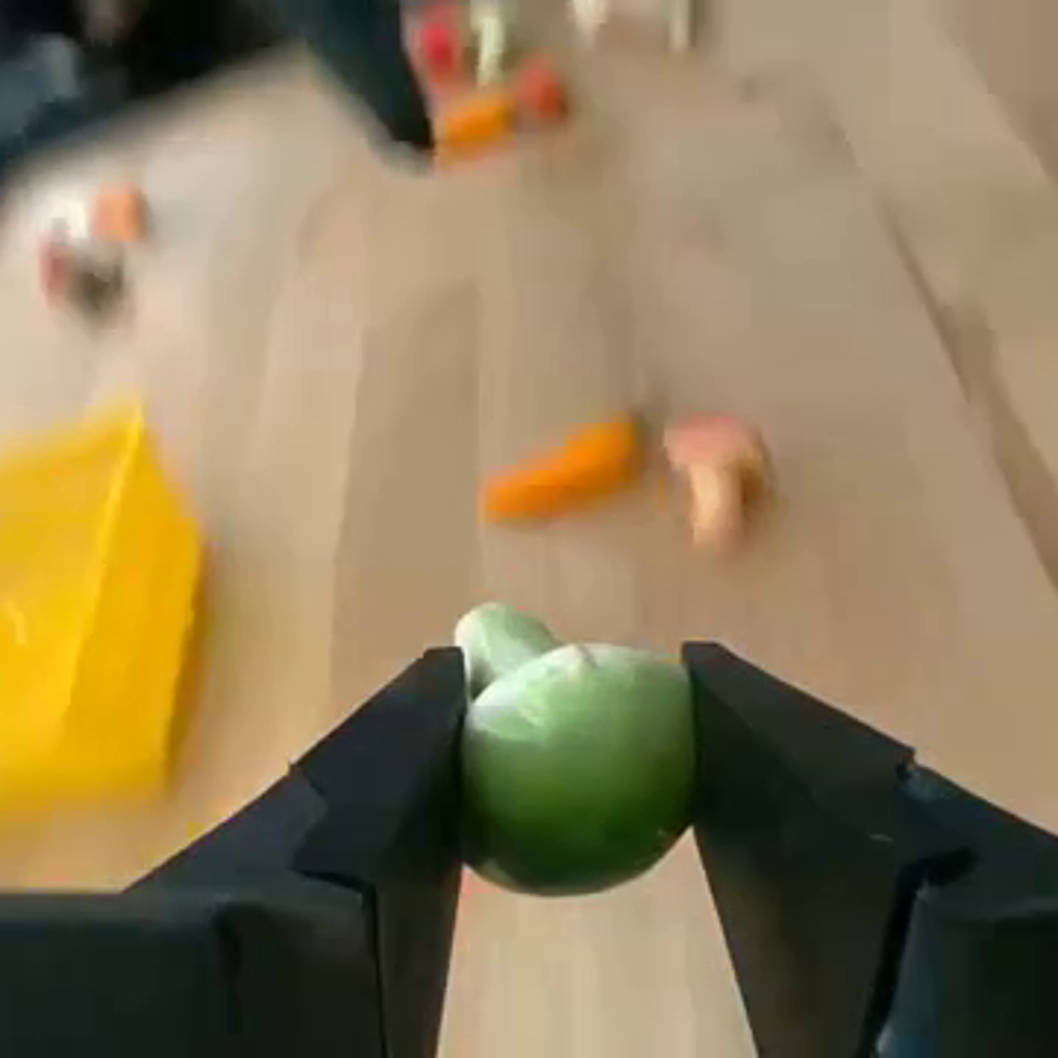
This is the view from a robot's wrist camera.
Width-wise, the mushroom comes in at 2.3 centimetres.
From one end to the other, the mushroom is roughly 3.4 centimetres.
The camera sees the green veg at a depth of 9.1 centimetres.
